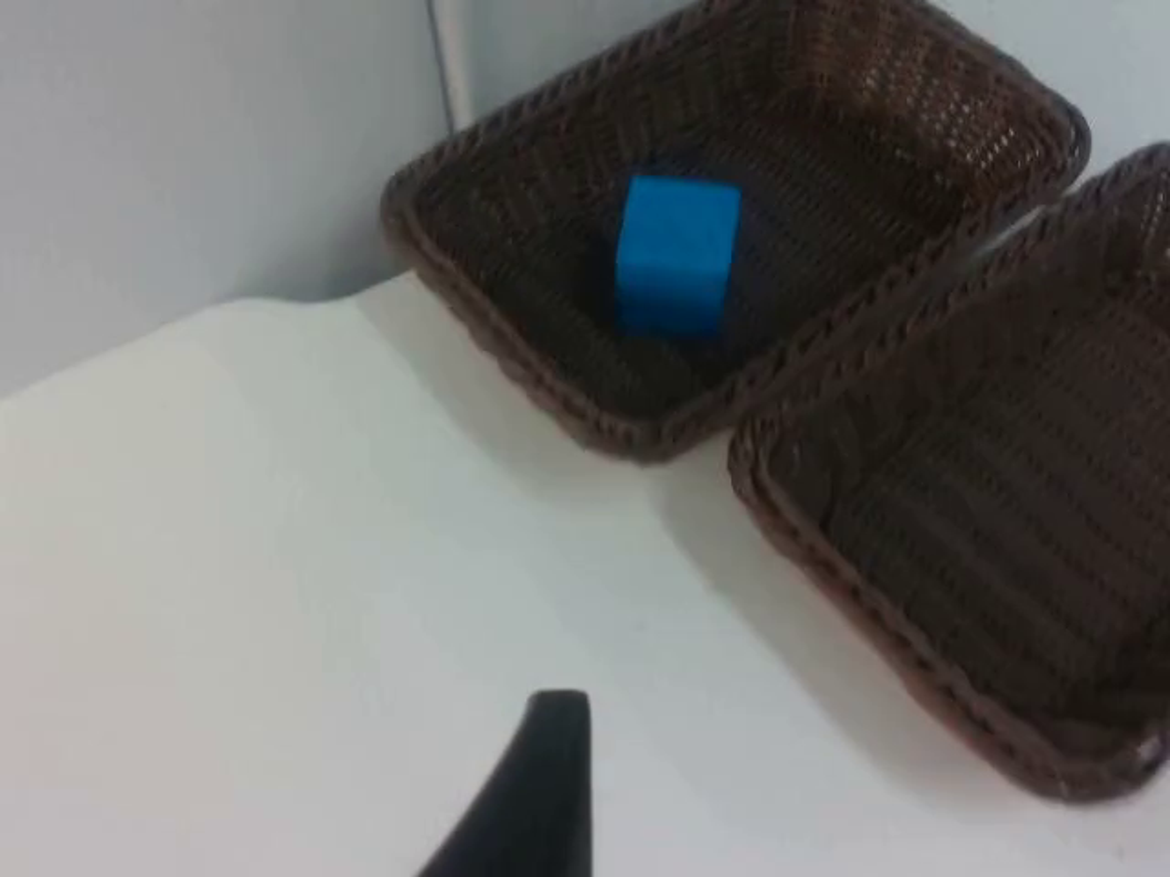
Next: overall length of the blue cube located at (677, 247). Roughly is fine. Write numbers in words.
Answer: Seven centimetres
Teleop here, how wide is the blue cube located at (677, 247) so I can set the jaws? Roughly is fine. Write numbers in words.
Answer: Five centimetres
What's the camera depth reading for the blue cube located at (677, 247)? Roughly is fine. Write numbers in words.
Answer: Forty-eight centimetres
